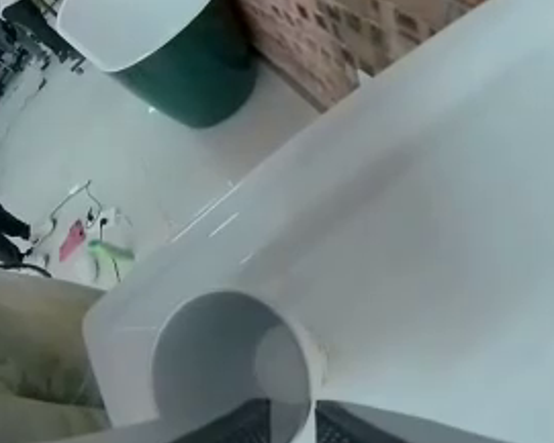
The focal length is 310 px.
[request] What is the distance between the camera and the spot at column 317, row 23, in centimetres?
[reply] 70.0 cm
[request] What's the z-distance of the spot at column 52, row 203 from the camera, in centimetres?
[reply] 173.9 cm
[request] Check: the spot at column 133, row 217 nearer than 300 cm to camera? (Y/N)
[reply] Y
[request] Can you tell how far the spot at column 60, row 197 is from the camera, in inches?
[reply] 67.8 in
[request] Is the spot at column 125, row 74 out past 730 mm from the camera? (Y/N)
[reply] Y
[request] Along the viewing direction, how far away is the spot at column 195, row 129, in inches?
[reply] 57.7 in
